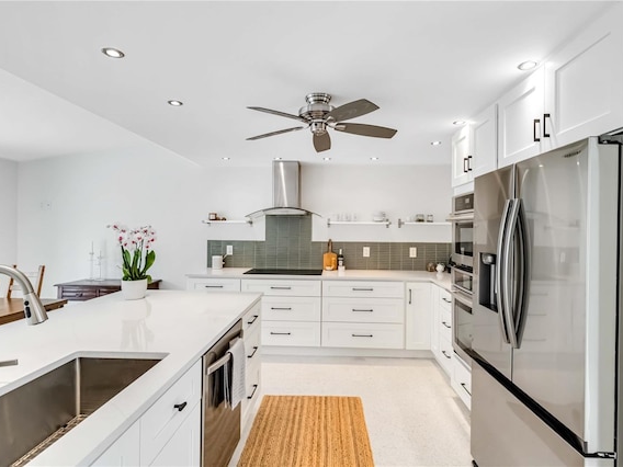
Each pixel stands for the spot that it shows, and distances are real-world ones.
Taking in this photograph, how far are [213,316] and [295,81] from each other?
141cm

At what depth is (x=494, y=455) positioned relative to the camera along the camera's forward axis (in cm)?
176

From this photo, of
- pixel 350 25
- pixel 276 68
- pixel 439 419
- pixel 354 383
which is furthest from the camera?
pixel 354 383

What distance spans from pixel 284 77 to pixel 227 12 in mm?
582

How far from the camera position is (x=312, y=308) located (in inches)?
155

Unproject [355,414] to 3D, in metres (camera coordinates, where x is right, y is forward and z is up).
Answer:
(0.34, 2.66, -1.39)

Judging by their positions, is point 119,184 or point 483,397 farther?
point 119,184

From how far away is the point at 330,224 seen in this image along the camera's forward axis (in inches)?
181

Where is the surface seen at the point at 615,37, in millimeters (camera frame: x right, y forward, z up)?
(1125, 1250, 723)

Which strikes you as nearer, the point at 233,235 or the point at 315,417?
the point at 315,417

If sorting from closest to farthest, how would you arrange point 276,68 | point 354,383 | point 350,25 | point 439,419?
point 350,25 < point 276,68 < point 439,419 < point 354,383

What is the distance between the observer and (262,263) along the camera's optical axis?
15.3 ft

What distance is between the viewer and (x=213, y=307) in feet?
7.13

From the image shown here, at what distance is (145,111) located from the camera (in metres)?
2.54

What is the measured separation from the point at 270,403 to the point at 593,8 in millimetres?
3059

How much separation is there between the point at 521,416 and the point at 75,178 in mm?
5759

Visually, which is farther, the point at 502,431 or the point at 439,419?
the point at 439,419

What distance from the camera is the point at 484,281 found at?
6.13 ft

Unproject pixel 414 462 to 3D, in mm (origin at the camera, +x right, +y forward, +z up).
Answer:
(635, 2125, -1411)

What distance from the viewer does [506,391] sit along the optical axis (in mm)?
1658

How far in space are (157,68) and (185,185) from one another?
3.09 meters

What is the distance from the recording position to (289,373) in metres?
3.49

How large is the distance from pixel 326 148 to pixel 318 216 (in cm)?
217
